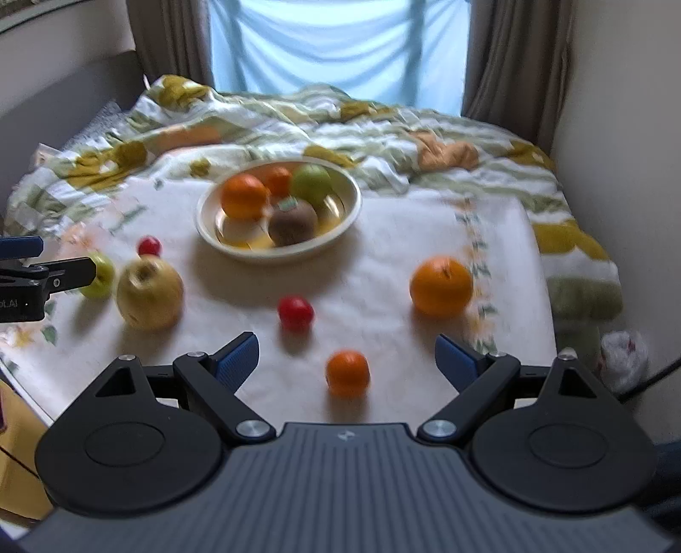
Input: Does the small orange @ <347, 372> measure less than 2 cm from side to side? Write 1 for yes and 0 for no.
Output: 0
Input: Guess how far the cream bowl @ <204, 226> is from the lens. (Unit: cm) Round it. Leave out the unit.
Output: 33
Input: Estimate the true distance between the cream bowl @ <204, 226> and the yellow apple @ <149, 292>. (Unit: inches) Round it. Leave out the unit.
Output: 4
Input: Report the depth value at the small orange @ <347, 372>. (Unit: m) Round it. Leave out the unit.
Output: 0.21
